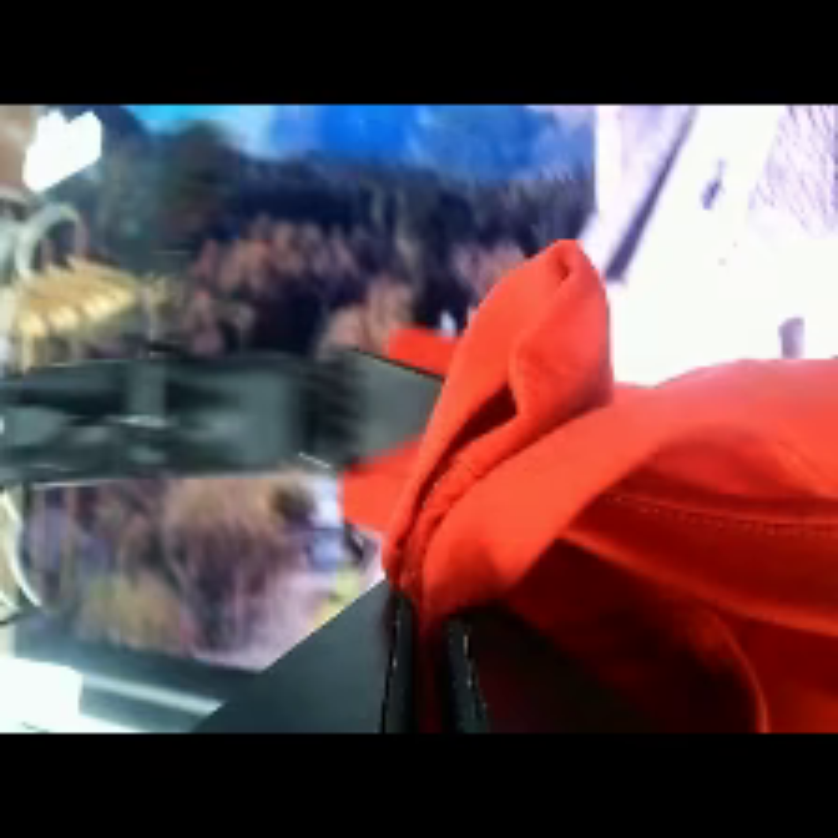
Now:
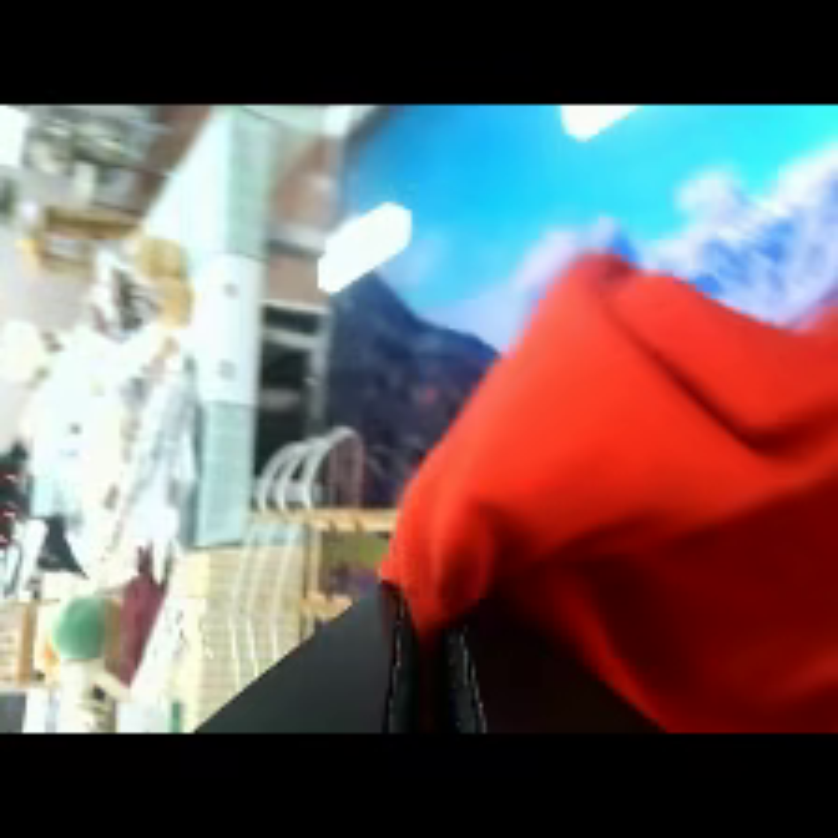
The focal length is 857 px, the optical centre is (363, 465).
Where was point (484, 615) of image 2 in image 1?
on the gripper
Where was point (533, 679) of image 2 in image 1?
on the gripper
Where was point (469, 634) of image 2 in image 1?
on the gripper
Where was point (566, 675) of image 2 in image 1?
on the gripper
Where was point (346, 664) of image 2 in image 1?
on the gripper
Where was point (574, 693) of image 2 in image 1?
on the gripper
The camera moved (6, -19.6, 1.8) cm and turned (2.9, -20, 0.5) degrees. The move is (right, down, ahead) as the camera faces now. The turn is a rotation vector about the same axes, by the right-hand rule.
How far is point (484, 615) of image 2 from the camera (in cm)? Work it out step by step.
In image 1: it moves with the camera, so can't triangulate
Estimated depth: about 14.2 cm
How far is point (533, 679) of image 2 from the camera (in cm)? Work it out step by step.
In image 1: it moves with the camera, so can't triangulate
Estimated depth: about 11.6 cm
